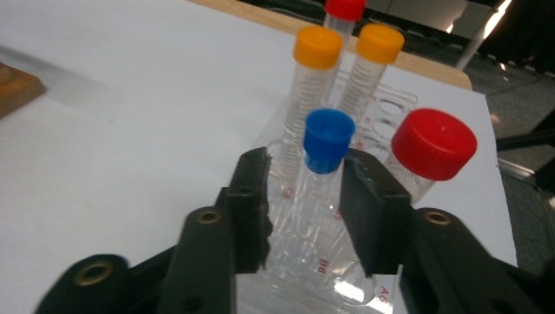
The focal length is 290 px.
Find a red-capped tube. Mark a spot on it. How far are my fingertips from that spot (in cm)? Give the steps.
Where the fingertips would meet: at (299, 178), depth ≈ 11.2 cm
Red-capped tube: at (432, 147), depth ≈ 7.7 cm
Ahead = object depth − fingertip depth = 7.7 − 11.2 = -3.5 cm
Right of the fingertips ≈ 3.3 cm
Down from the fingertips ≈ -1.1 cm
Straight-line distance = √(ahead² + right² + down²) = √((-3.5)² + 3.3² + (-1.1)²) = 4.9 cm
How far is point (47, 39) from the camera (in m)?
0.30
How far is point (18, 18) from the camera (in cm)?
32.4
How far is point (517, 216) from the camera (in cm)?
102.5
